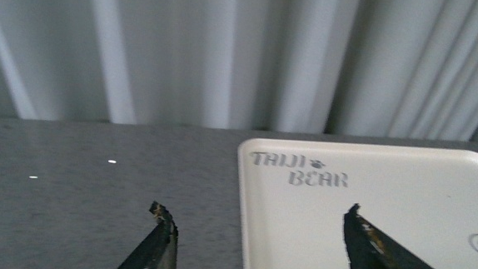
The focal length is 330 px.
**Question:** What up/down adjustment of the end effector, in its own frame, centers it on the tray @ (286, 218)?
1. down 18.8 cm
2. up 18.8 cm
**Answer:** 1.

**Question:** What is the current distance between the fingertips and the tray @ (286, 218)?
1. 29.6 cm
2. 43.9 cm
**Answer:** 1.

